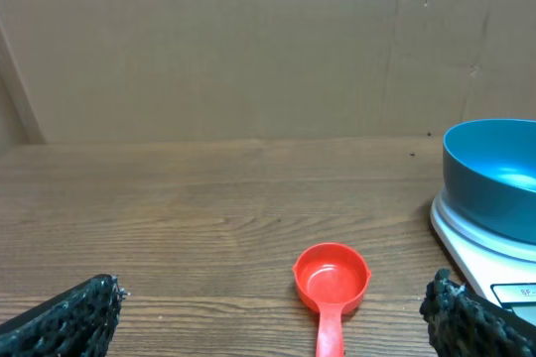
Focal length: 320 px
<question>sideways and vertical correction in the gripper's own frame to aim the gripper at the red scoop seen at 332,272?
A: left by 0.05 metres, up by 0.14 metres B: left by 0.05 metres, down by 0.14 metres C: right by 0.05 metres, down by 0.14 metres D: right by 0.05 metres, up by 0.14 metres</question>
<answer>C</answer>
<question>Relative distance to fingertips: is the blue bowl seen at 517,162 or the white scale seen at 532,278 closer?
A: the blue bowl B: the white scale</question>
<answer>B</answer>
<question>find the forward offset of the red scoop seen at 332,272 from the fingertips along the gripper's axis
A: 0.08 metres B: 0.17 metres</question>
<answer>B</answer>
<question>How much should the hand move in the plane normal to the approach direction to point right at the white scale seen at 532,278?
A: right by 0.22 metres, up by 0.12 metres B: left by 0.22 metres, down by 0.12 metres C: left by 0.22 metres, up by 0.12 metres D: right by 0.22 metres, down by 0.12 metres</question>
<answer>D</answer>
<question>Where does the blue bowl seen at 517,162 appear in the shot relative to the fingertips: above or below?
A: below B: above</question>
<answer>B</answer>
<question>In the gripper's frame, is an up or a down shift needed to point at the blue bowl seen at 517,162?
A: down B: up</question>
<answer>A</answer>
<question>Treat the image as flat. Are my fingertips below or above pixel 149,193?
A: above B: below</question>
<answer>B</answer>
